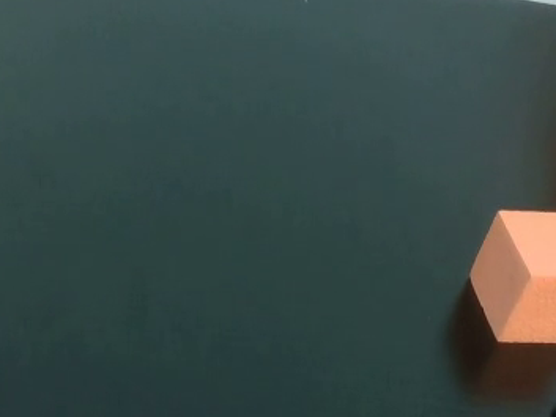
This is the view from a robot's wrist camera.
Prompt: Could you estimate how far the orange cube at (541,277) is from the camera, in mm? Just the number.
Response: 367

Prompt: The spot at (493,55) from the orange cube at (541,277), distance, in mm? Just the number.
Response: 238

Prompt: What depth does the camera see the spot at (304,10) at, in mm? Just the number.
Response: 575

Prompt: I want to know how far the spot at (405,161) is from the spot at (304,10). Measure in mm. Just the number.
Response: 147

